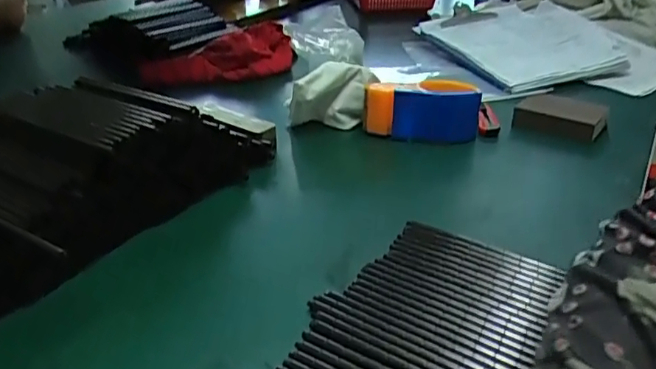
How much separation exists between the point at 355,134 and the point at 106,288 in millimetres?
354

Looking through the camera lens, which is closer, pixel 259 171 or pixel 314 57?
pixel 259 171

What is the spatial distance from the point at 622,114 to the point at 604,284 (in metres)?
0.52

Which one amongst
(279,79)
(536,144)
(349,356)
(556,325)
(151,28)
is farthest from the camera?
(151,28)

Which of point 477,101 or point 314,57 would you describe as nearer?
point 477,101

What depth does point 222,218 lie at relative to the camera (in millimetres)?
570

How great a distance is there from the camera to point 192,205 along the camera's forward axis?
529 millimetres

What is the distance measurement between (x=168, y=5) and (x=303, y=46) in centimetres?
41.8

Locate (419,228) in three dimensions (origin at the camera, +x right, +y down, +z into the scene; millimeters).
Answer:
(80, 39, 483)

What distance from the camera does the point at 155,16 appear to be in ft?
3.97

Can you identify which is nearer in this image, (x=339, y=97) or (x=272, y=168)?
(x=272, y=168)

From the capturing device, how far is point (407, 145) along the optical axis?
650 millimetres

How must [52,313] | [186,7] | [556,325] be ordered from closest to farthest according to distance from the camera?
[556,325] < [52,313] < [186,7]

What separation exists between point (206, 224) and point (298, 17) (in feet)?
2.70

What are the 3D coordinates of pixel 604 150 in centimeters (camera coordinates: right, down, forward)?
(33.5, -4.1, 66.5)

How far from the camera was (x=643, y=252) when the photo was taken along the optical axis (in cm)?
26.7

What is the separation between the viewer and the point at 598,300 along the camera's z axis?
263 millimetres

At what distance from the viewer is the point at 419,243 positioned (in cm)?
46.1

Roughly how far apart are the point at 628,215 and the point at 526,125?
421 mm

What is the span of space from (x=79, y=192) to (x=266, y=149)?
8.67 inches

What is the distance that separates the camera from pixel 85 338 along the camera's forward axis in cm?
40.6

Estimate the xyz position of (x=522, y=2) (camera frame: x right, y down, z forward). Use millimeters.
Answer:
(406, -378, 1143)

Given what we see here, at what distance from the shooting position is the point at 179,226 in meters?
0.51
